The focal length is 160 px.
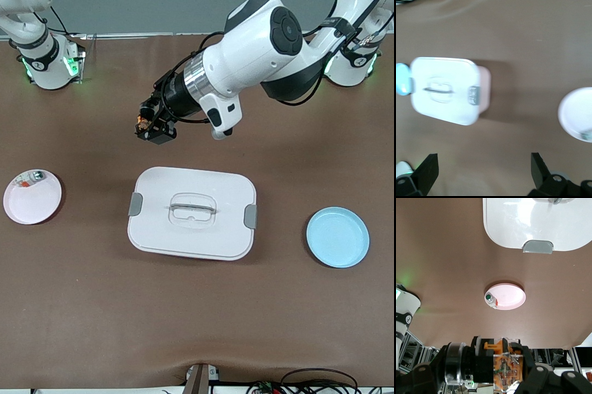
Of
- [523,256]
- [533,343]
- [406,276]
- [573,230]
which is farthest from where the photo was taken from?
[533,343]

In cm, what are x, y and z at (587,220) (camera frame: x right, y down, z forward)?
(17.5, -14.1, 29.3)

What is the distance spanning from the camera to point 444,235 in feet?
1.613

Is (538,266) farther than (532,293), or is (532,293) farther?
(532,293)

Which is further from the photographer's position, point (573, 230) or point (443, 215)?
point (443, 215)

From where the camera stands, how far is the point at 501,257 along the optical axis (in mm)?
552

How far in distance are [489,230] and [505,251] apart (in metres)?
0.223

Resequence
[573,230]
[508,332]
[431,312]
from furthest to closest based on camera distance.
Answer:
1. [508,332]
2. [431,312]
3. [573,230]

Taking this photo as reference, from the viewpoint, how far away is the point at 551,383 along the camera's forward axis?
10.2cm

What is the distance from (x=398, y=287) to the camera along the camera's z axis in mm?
685

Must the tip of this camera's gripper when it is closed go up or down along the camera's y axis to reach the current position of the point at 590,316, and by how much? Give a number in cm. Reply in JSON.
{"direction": "down", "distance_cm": 4.7}

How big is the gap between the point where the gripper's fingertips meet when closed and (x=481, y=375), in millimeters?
40

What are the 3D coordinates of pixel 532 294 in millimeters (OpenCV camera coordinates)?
(173, -5, 709)

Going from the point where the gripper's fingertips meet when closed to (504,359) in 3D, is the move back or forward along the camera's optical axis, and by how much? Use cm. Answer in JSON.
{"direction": "back", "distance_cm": 4.1}

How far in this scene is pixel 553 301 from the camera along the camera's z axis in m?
0.742

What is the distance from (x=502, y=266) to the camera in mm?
584

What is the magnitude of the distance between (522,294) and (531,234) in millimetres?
387

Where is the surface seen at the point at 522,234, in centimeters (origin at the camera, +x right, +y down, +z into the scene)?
(5.7, -12.4, 31.9)

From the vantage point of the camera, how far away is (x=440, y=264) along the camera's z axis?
0.582 meters

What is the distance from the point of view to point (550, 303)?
0.757 metres

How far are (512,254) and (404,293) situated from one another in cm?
50.3

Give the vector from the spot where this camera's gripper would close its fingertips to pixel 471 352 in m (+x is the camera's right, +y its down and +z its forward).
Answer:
(-0.010, -0.018, -0.036)

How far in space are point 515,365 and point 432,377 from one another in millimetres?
61

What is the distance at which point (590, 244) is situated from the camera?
503 millimetres

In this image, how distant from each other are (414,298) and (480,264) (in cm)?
36.7

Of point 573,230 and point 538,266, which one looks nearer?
point 573,230

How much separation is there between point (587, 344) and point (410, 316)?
119.9 centimetres
